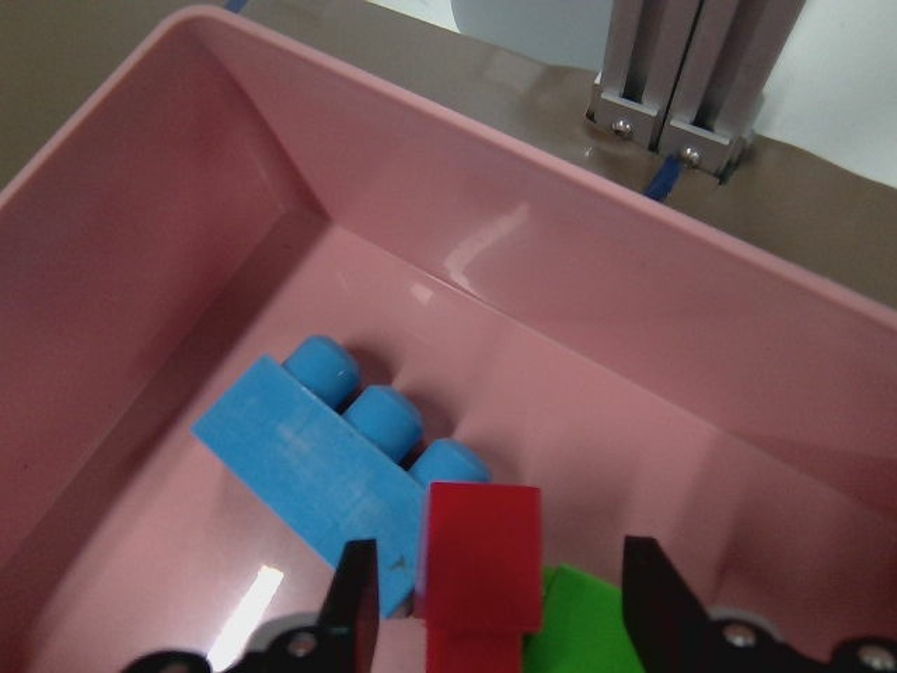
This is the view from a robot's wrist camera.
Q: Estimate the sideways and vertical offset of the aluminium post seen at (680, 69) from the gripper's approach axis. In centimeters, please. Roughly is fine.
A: It's 7 cm to the right and 15 cm up in the gripper's frame.
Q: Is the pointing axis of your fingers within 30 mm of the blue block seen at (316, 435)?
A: No.
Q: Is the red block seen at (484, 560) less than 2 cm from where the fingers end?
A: Yes.
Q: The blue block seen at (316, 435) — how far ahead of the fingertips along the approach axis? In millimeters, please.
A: The blue block seen at (316, 435): 66 mm.
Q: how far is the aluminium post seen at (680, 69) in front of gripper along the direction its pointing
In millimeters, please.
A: 103 mm along the approach axis.
